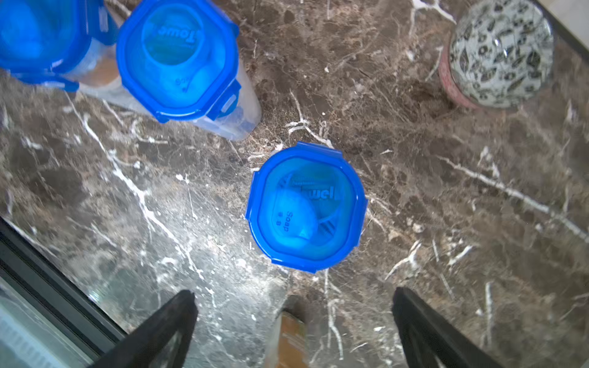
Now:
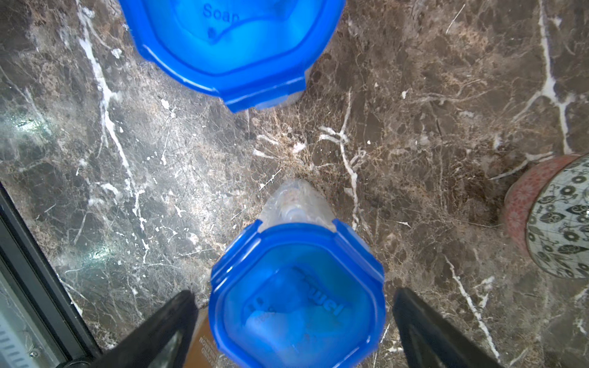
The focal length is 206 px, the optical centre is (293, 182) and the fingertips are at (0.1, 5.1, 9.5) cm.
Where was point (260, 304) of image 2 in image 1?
[282, 216]
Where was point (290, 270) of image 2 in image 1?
[289, 186]
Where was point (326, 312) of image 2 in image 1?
[325, 199]
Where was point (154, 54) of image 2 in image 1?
[162, 113]
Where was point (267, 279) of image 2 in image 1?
[276, 196]
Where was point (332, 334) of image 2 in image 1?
[337, 211]
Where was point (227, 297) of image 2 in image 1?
[258, 221]
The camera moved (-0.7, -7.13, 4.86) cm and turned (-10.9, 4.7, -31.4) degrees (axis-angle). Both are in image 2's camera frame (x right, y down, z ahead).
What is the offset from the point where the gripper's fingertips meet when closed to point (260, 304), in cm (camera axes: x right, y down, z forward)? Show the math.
Match in image 1: (282, 216)
Lens distortion: small
With the camera's turn undone = (282, 216) rotated by (10.9, -4.7, 31.4) degrees = (260, 163)
Disparity in y = 163 - 304 = -141 px
Pixels from centre = 163 - 182 = -19 px
Depth = (focal length * move down - pixels from centre * move ahead) / disparity = (206 * (-7.13) - (-19) * 4.86) / (-141) = (-1468.78 - (-92.34)) / (-141) = -1376.44 / (-141) = 9.8 cm
Right of the camera: about -1.6 cm
Down from the camera: about 5.4 cm
Offset = (right, down, depth) - fingertips = (-1.6, 5.4, 9.8) - (0.1, 5.1, 9.5) = (-1.7, 0.3, 0.3) cm
If I closed now, would that point be between the fingertips? yes
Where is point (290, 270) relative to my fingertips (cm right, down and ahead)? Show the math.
Match in image 1: (289, 186)
Lens distortion: small
With the camera's turn undone = (289, 186) rotated by (10.9, -4.7, 31.4) degrees = (282, 141)
Disparity in y = 141 - 270 = -129 px
Pixels from centre = 141 - 182 = -41 px
Depth = (focal length * move down - pixels from centre * move ahead) / disparity = (206 * (-7.13) - (-41) * 4.86) / (-129) = (-1468.78 - (-199.26)) / (-129) = -1269.52 / (-129) = 9.8 cm
Right of the camera: about -0.2 cm
Down from the camera: about 3.9 cm
Offset = (right, down, depth) - fingertips = (-0.2, 3.9, 9.8) - (0.1, 5.1, 9.5) = (-0.3, -1.2, 0.3) cm
If I closed now, would that point be between the fingertips? maybe
